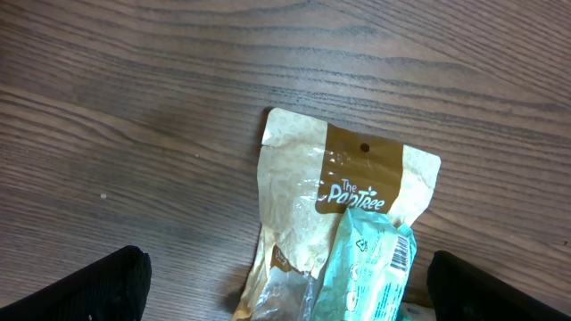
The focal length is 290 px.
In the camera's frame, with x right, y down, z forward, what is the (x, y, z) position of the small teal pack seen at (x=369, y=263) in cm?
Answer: (5.7, 7.1, 20.0)
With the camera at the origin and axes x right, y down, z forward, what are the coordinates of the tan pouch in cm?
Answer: (3.2, 0.5, 20.1)
